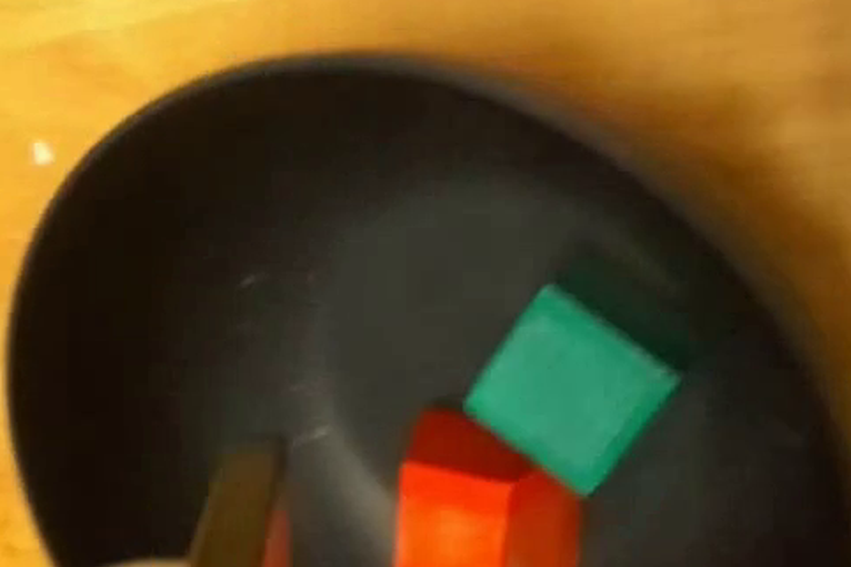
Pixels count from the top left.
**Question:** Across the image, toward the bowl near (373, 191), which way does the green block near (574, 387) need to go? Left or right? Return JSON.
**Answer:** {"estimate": "left"}

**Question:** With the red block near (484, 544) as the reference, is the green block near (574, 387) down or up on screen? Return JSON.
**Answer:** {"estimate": "up"}

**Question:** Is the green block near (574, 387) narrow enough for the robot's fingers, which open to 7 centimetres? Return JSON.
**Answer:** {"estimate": true}

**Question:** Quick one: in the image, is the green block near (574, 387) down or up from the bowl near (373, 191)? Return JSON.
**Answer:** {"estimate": "down"}

